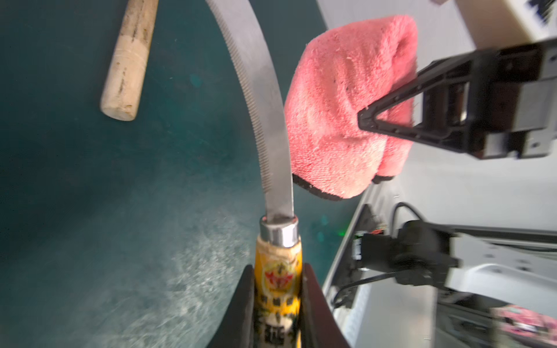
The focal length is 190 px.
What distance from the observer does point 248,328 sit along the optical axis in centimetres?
5.5

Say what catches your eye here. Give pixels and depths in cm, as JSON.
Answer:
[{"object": "rag", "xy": [341, 105], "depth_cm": 16.5}]

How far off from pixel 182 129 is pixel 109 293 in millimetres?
140

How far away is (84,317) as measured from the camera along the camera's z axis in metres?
0.137

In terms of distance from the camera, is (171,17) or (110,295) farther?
(171,17)

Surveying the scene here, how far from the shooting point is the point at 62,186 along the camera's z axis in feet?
0.451

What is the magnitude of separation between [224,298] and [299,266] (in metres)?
0.176

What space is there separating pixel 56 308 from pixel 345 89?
0.254 metres

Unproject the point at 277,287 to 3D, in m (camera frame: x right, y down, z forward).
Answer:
(0.000, 0.037, 0.066)

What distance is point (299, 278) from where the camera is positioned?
70 millimetres

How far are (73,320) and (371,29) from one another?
0.293 metres

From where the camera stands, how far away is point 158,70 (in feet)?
0.626

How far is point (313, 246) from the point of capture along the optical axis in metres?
0.313

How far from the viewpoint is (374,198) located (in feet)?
1.584

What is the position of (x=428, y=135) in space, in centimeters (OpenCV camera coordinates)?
(12.7, -2.7, 16.3)

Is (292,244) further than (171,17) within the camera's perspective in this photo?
No

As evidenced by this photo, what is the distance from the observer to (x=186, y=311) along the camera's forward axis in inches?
7.10

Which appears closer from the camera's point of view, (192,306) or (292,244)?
(292,244)
